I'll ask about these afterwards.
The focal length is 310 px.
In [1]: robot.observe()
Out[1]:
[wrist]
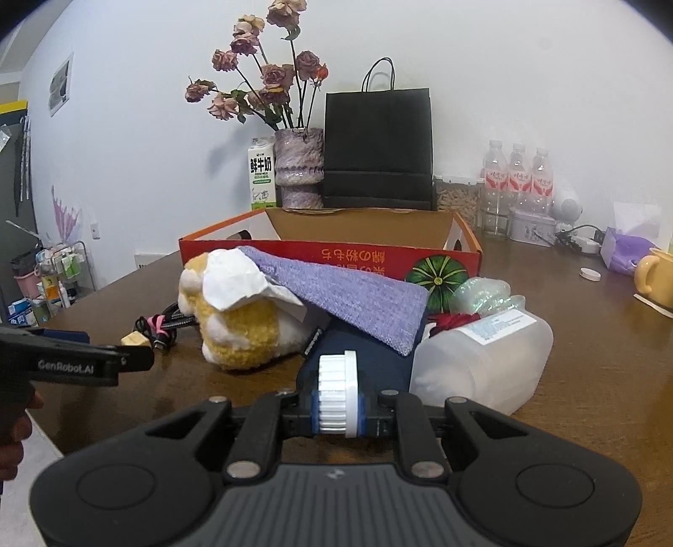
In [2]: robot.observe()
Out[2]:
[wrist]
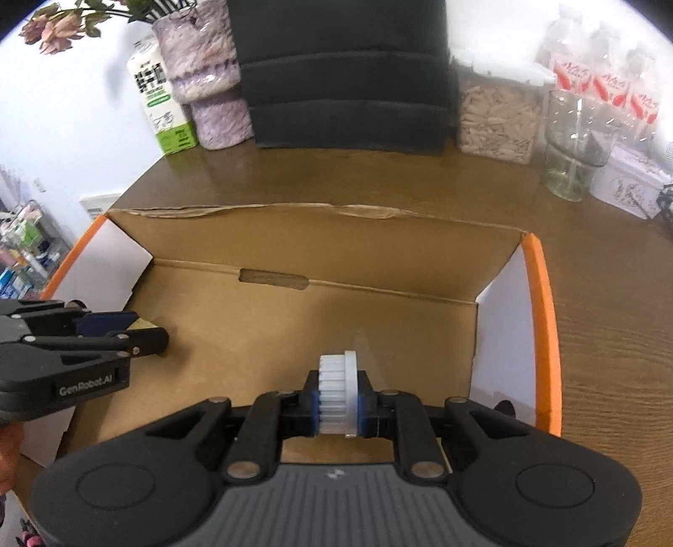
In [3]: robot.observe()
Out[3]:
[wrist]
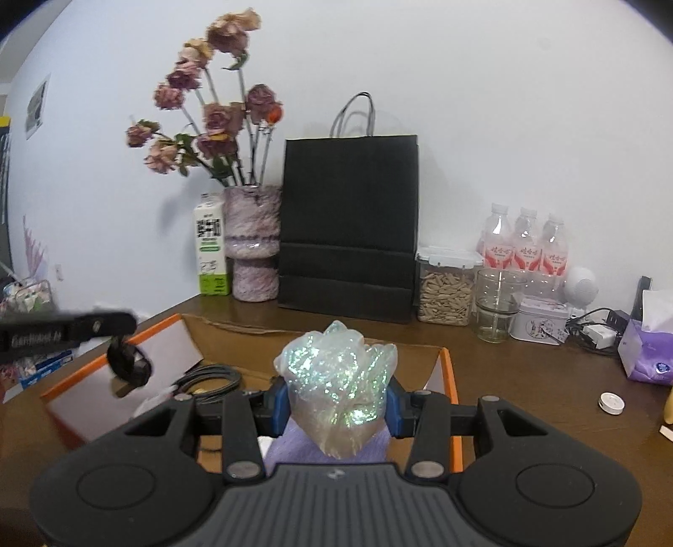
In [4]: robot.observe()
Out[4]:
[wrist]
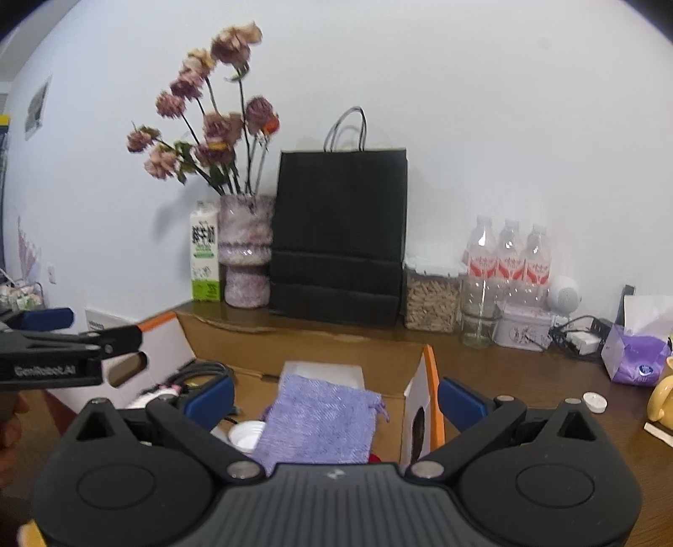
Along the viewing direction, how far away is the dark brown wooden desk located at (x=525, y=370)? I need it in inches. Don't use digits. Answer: Sixteen inches
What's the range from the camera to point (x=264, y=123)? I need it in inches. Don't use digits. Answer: Nineteen inches
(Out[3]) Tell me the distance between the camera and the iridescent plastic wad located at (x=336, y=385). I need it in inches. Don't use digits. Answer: Five inches
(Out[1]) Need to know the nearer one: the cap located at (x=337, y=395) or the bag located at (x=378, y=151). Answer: The cap
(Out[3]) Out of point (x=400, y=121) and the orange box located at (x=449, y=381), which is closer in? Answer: The orange box located at (x=449, y=381)
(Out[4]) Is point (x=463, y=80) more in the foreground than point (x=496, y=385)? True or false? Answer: False
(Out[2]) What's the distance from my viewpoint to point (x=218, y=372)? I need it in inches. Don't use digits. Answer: Eight inches
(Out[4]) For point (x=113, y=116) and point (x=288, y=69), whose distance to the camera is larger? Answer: Point (x=113, y=116)
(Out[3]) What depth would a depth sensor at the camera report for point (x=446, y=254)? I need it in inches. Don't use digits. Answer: Twenty-one inches
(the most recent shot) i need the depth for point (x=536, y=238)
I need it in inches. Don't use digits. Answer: Twenty-one inches
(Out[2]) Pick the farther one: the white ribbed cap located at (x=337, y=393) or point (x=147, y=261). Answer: Point (x=147, y=261)
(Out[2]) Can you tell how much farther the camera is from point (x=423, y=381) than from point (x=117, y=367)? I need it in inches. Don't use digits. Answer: Two inches
